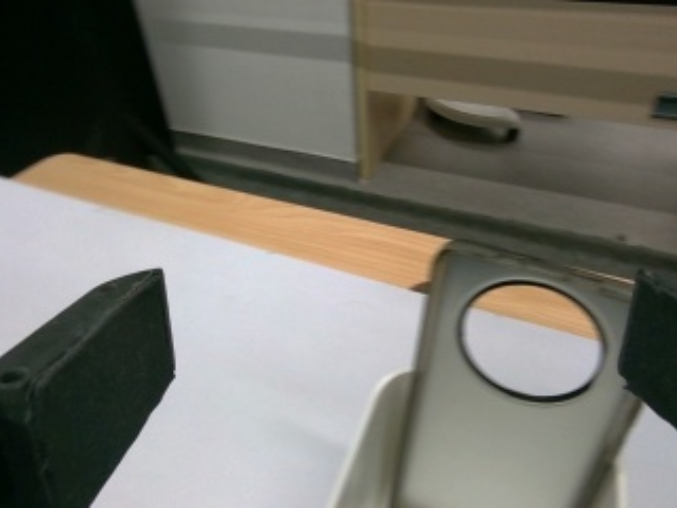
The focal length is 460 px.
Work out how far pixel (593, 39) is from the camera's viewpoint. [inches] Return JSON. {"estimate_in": 44.1}
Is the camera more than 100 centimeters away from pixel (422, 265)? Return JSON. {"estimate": false}
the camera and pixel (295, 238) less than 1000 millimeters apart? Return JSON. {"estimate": true}
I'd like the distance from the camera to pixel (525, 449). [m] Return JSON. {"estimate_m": 0.195}
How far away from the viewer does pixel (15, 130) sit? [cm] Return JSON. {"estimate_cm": 114.4}
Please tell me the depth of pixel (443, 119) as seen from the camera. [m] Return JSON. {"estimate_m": 1.987}
